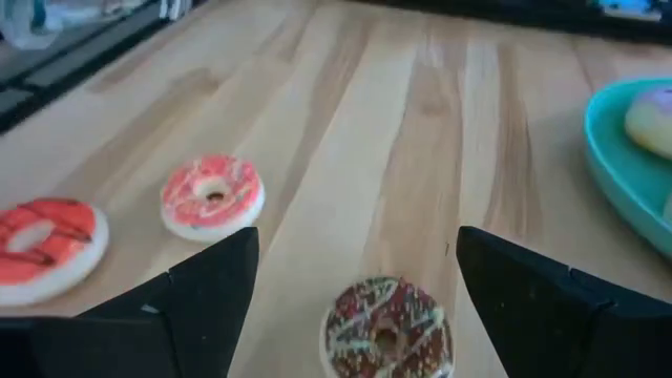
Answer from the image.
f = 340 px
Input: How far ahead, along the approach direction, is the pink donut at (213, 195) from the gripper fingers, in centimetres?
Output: 5.7 centimetres.
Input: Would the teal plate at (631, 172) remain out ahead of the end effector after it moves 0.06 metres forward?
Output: Yes.
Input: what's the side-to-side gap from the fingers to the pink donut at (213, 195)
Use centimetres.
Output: Left: 6.9 centimetres.
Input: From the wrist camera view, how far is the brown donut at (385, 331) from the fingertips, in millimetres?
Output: 36 millimetres.
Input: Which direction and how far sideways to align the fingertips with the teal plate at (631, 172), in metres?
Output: Right: 0.164 metres.
